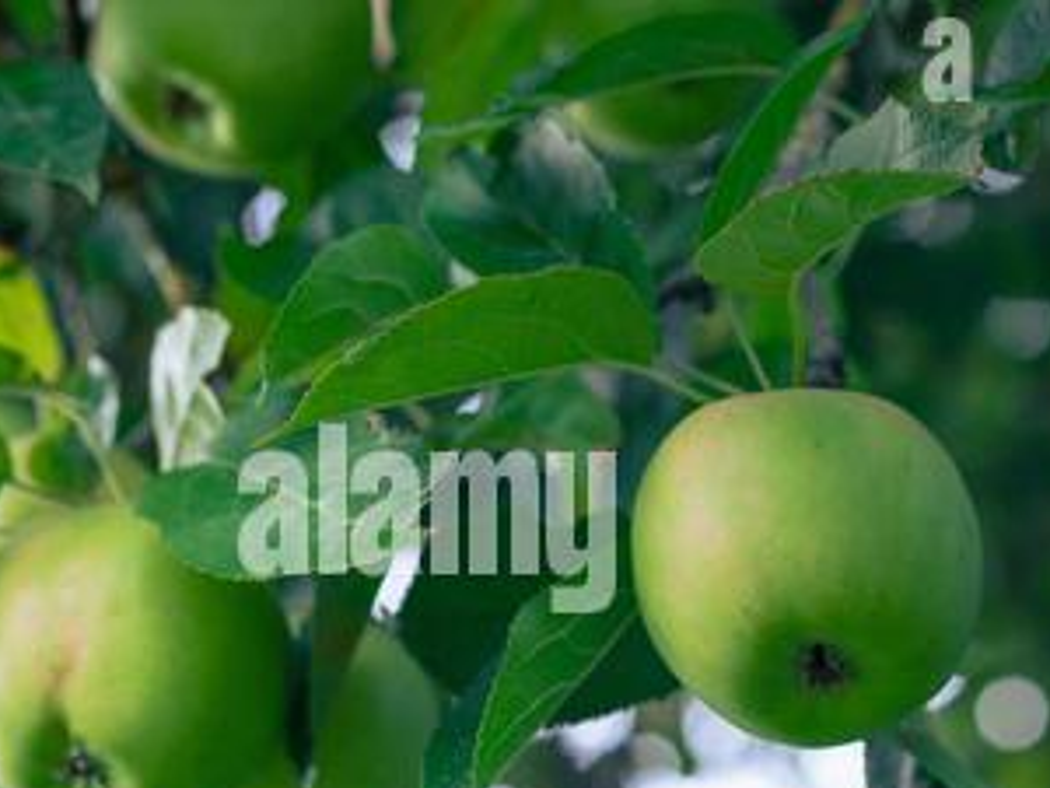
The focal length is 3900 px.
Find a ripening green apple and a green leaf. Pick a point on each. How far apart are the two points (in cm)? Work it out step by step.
Ripening green apple: pixel (806, 562), depth ≈ 74.4 cm
Green leaf: pixel (488, 341), depth ≈ 75.3 cm
Difference in the image plane ≈ 7.4 cm
Depth difference = 75.3 − 74.4 = 0.9 cm
Straight-line distance = √(difference in the image plane² + depth difference²) = √(7.4² + 0.9²) = 7.5 cm
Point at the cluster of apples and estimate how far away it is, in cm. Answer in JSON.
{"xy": [187, 716], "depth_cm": 83.2}
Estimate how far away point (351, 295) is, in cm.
78.7
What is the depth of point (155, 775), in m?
0.834
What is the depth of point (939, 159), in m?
0.742
